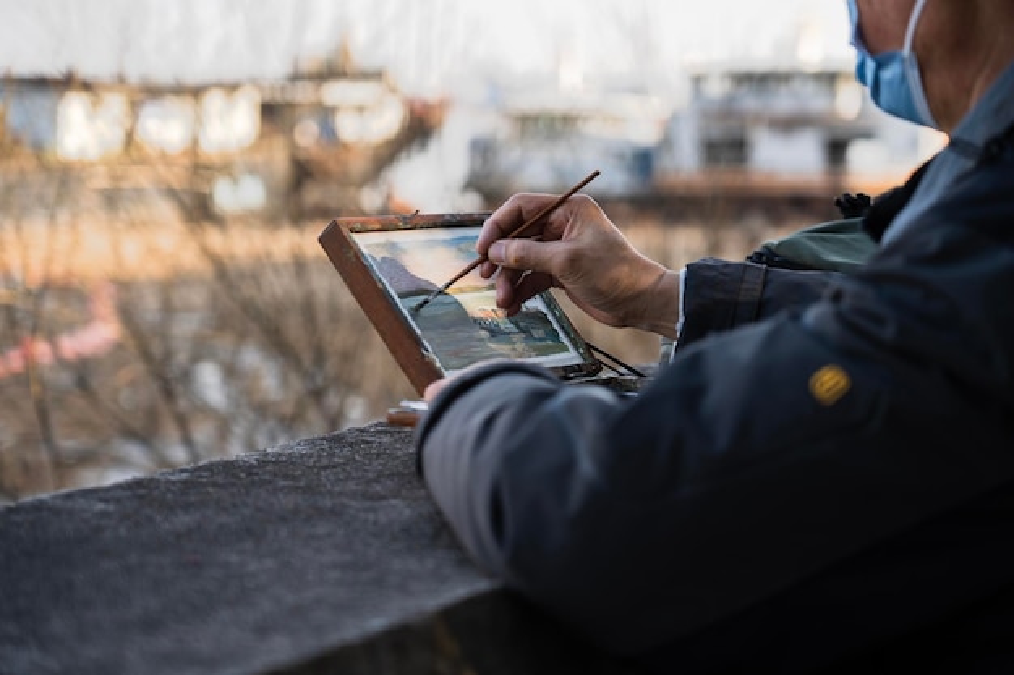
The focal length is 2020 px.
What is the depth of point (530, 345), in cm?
152.2
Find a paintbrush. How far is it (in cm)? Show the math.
Location: (509, 237)
Endpoints: (412, 311), (598, 170)
Size in the image = √((598 − 412)² + (311 − 170)²) = 233 px
Physical size ≈ 17.3 cm
Depth = focal length × physical size ÷ size in the image = 2020 × 17.3 ÷ 233 = 150.0 cm
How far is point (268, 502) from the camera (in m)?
1.249
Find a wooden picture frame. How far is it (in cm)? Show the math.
Location: (455, 311)
Endpoints: (323, 233), (592, 376)
Size in the image = √((592 − 323)² + (376 − 233)²) = 305 px
Physical size ≈ 22.3 cm
Depth = focal length × physical size ÷ size in the image = 2020 × 22.3 ÷ 305 = 147.7 cm
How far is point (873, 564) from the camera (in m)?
1.059
